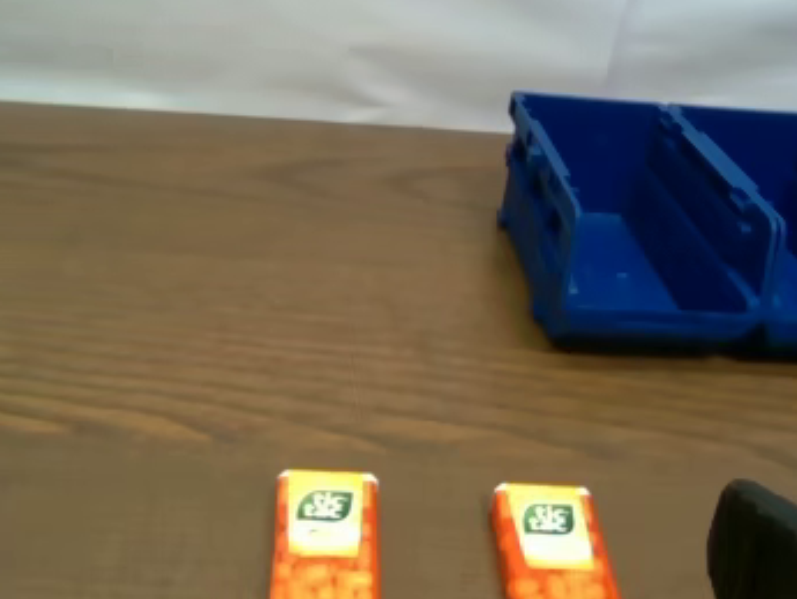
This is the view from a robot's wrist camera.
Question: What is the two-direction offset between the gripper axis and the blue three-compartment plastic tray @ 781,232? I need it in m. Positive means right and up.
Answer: [0.194, -0.075]

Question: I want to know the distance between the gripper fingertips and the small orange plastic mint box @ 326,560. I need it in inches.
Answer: 7.0

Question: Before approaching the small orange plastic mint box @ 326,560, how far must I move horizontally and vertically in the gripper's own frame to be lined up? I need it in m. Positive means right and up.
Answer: [-0.009, -0.138]

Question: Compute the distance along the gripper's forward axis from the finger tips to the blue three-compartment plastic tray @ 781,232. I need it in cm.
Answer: 25.7

